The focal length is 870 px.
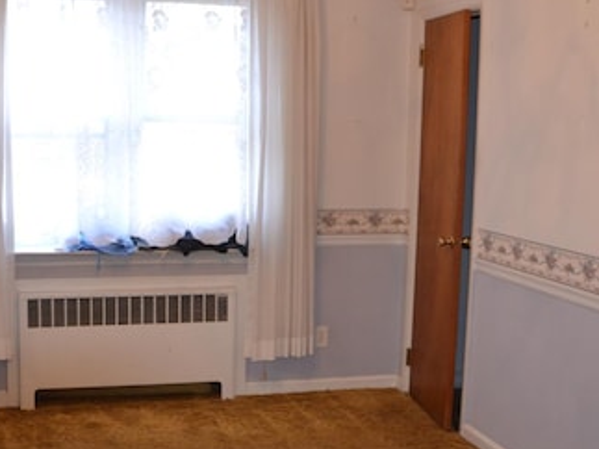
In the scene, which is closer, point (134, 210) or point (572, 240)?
point (572, 240)

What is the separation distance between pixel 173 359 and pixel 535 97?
225 centimetres

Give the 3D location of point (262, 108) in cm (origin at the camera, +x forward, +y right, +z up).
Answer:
(446, -19, 60)

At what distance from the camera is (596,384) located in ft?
11.2

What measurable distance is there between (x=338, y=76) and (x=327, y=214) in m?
0.75

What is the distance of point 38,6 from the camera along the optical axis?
13.7 feet

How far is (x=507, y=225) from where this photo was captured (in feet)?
13.0

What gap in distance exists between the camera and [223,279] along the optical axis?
4631 millimetres

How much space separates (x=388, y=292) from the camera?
495 centimetres

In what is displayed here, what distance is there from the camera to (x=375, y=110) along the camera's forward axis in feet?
15.8

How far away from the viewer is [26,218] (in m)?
4.30

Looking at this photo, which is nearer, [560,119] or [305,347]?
[560,119]

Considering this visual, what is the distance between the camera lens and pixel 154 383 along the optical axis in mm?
4598

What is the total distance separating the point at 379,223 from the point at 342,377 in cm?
90

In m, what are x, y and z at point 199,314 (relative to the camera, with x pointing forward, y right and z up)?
(4.61, -0.54, -0.48)

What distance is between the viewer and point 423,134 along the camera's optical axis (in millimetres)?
4693

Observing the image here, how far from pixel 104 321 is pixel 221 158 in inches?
41.3

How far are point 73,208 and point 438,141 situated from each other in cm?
190

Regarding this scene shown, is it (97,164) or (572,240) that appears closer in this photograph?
(572,240)

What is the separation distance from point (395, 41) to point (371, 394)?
77.2 inches

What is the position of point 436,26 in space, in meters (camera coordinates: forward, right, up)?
(4.54, 0.71, 1.02)
